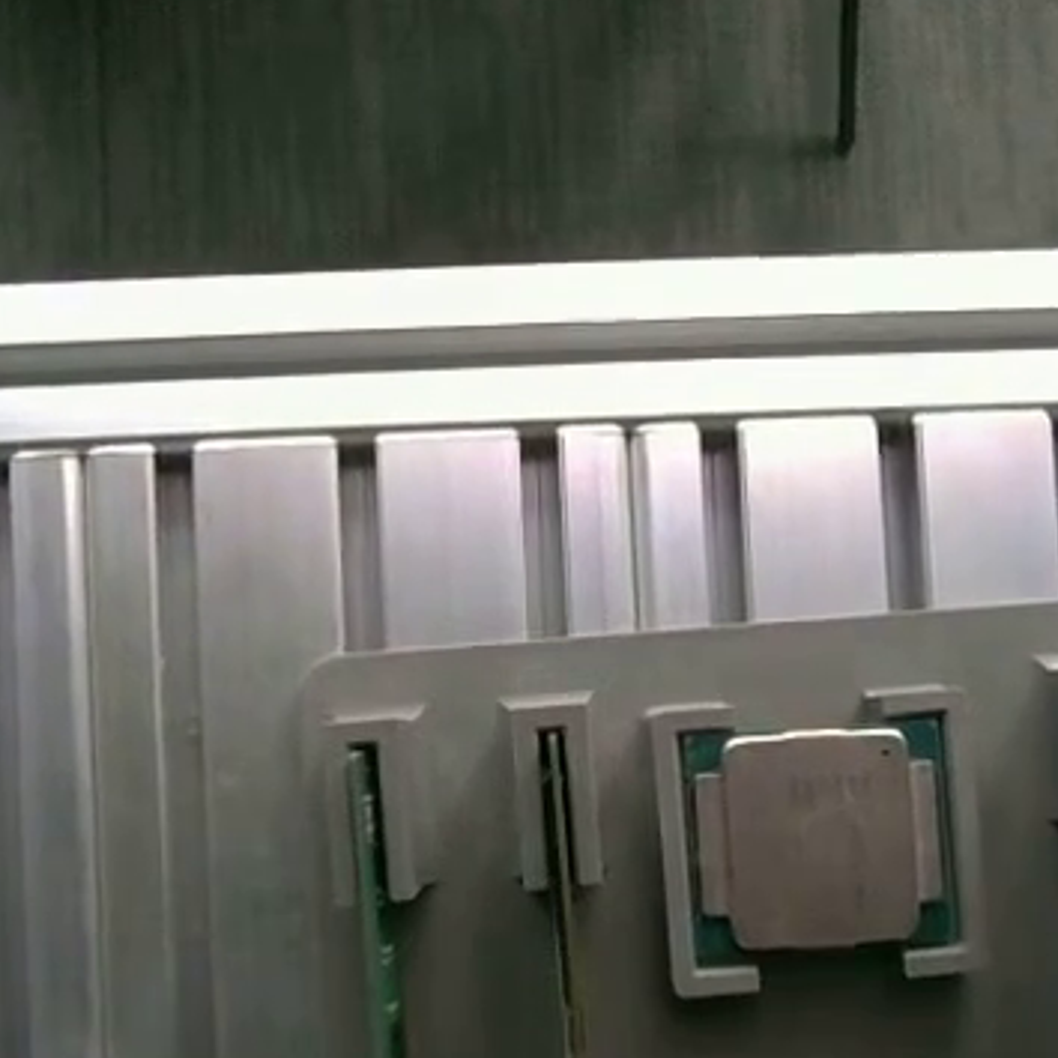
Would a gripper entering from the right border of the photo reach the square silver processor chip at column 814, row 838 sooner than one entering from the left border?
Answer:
yes
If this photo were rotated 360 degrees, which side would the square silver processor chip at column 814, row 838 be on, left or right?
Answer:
right
